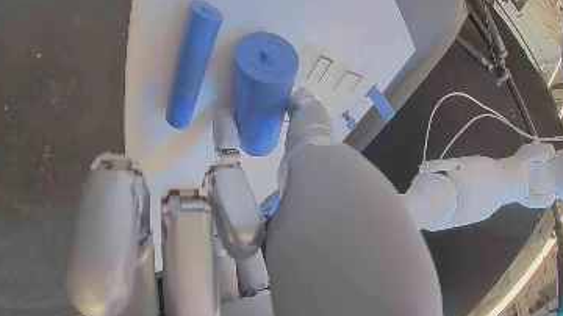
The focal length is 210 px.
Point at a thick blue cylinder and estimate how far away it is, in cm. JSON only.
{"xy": [202, 22], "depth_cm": 7.2}
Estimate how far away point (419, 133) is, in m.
0.655
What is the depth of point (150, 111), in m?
0.101
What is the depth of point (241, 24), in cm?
9.6
